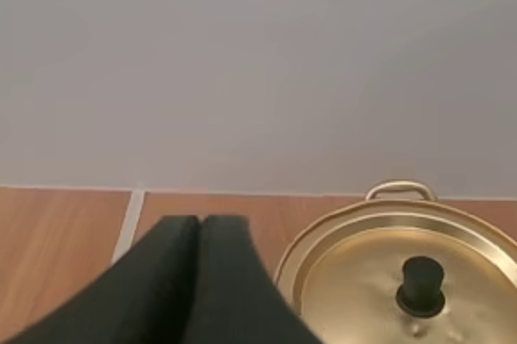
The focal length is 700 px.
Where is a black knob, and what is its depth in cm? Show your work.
Pixel: (419, 294)
Edges: (420, 257), (420, 316)
Span in the image = 316 - 257 = 59 px
True span ≈ 3.3 cm
Depth = focal length × true span / span in the image = 700 × 3.3 / 59 = 39.2 cm
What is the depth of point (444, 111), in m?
0.569
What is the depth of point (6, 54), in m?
0.557
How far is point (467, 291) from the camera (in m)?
0.410
